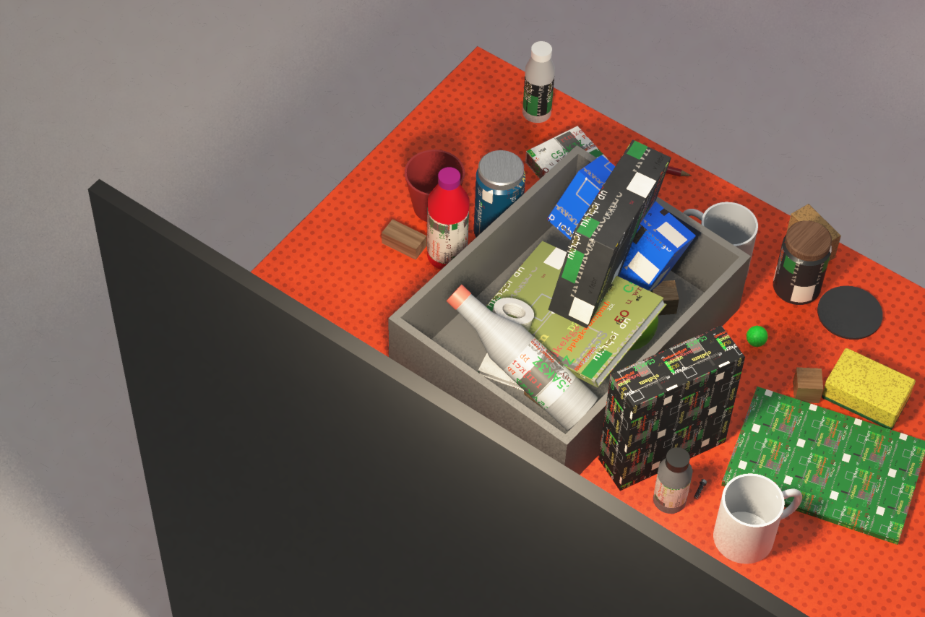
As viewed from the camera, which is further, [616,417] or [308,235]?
[308,235]

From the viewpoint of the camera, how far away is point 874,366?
273.3 centimetres

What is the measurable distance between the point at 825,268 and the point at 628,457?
1.403ft

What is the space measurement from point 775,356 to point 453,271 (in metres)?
0.46

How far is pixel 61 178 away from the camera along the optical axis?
3.97 metres

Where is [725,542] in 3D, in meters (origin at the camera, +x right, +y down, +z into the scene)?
(0.335, 0.298, 2.576)

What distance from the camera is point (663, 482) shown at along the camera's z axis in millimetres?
2587

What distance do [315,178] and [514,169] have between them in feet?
4.09

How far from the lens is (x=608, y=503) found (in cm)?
216.3

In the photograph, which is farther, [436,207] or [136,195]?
[136,195]

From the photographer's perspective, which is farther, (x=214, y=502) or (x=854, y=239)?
(x=854, y=239)

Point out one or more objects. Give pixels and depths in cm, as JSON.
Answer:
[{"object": "book", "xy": [830, 463], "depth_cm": 267.5}, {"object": "ball", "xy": [756, 336], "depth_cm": 277.5}]

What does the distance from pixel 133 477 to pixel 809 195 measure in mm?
1426

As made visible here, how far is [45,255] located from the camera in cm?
385.2

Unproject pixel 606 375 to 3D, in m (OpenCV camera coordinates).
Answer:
(0.188, 0.087, 2.635)

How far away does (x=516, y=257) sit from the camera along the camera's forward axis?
287.0 centimetres

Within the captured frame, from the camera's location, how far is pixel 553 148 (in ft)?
9.74

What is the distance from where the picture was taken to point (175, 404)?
267.8 cm
